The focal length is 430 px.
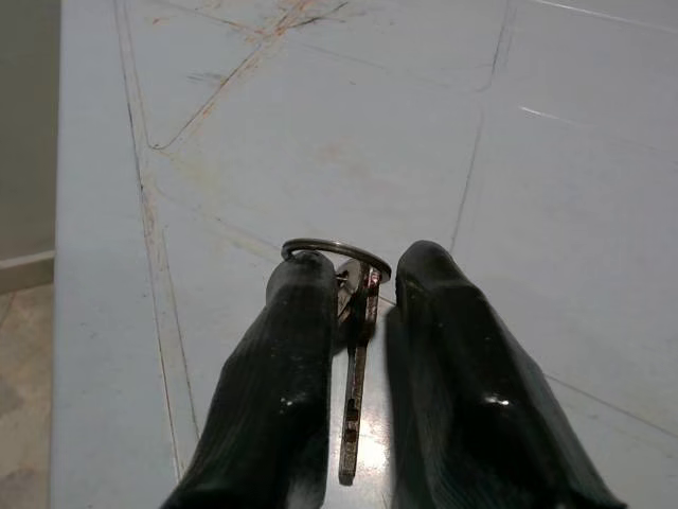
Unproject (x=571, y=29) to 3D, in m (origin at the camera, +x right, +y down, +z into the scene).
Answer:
(0.118, -0.112, 0.215)

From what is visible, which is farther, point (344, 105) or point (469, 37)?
point (469, 37)

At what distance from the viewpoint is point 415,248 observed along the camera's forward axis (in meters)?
0.11

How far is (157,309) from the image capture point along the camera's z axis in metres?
0.11

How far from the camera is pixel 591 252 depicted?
0.419ft

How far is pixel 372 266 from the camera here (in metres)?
0.12

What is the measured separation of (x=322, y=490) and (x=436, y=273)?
0.158ft

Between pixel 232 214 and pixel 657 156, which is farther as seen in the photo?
pixel 657 156

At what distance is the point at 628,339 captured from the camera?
0.11m

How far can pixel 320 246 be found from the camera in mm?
123

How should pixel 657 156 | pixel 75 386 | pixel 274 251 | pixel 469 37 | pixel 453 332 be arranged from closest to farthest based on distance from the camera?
pixel 453 332, pixel 75 386, pixel 274 251, pixel 657 156, pixel 469 37

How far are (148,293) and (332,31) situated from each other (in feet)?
0.51

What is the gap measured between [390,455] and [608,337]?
0.07 metres

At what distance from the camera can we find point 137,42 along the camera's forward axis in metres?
0.20

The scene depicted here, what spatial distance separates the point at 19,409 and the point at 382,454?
3.185ft

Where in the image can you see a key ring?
(337, 247)

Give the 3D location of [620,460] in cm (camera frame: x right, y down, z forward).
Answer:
(6.2, 4.6, 9.3)

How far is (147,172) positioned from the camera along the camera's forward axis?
144mm
